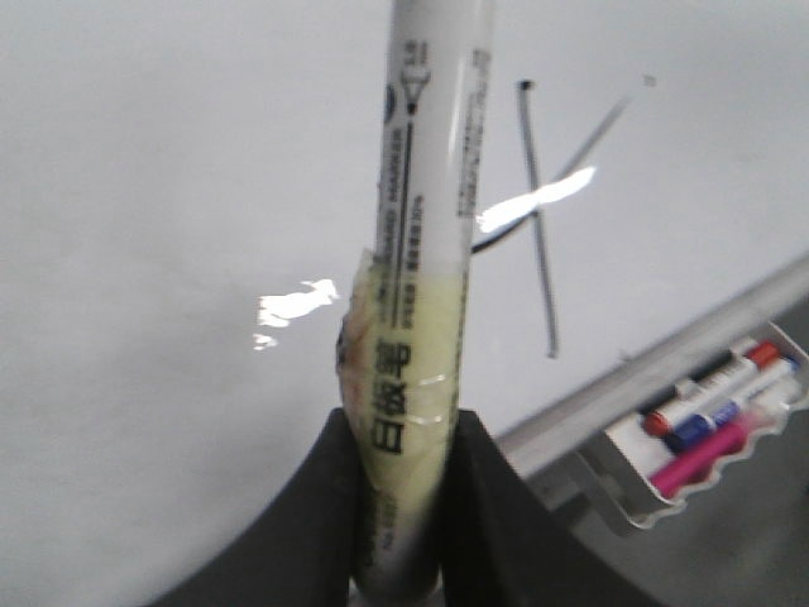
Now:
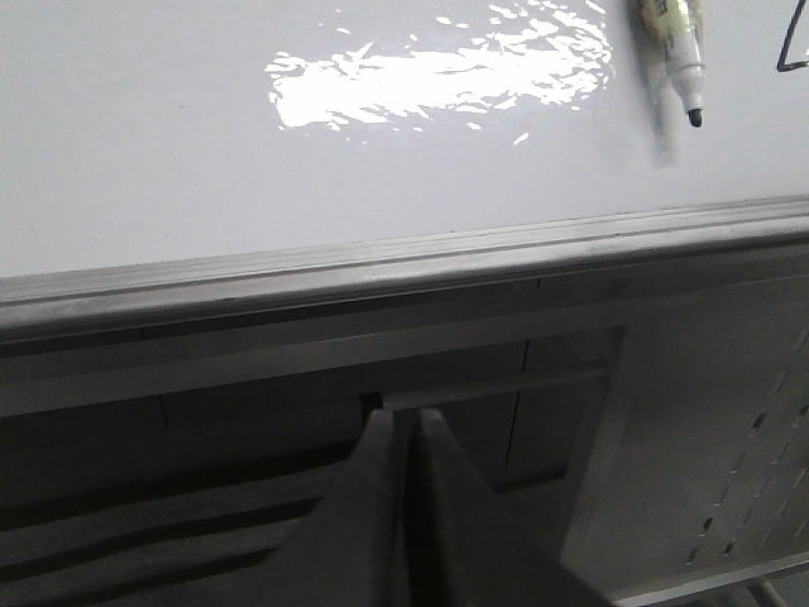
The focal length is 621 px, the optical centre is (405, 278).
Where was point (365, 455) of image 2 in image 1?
on the gripper
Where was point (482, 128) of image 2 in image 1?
out of view
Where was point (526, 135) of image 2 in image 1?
out of view
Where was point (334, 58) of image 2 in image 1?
out of view
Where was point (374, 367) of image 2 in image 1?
out of view
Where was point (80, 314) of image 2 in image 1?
out of view
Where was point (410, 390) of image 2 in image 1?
out of view
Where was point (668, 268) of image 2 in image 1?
out of view
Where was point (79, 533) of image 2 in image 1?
out of view
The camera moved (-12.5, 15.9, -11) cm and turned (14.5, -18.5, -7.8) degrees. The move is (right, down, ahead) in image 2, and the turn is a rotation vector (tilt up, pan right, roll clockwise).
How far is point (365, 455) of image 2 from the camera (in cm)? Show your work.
Match in image 1: it moves with the camera, so can't triangulate
Estimated depth ≈ 9.2 cm
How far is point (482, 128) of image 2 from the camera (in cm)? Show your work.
Match in image 1: out of view, so can't triangulate
Estimated depth ≈ 26.8 cm
